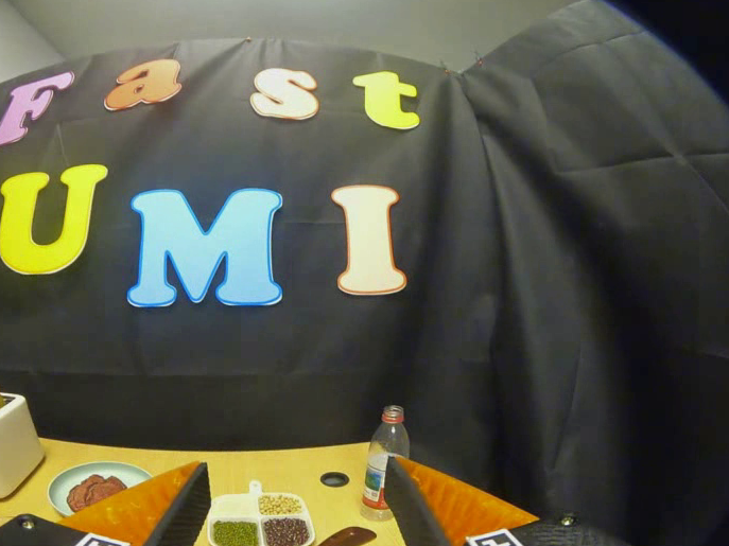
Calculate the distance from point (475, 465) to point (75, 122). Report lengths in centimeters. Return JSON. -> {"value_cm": 146.6}
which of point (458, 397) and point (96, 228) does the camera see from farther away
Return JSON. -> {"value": "point (458, 397)"}
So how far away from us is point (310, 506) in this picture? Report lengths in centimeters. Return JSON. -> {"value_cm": 41.3}
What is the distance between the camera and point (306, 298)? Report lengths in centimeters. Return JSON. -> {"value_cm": 71.7}
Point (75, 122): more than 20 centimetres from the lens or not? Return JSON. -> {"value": true}
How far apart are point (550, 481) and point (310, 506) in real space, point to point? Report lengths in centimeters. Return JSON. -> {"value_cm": 51.1}
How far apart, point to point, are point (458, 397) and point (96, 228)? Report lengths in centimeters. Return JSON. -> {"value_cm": 95.7}
